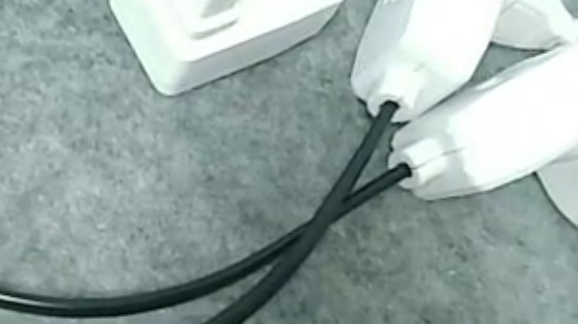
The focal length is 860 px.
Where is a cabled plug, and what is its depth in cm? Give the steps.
Location: (546, 107)
Edges: (489, 81), (534, 172)
Size in pixels = √((534 - 489)² + (172 - 81)²) = 102 px
Physical size ≈ 2.2 cm
Depth = focal length · physical size / size in pixels = 860 · 2.2 / 102 = 18.5 cm
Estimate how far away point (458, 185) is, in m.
0.194
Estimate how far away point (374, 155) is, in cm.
21.0
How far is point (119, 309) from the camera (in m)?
0.178
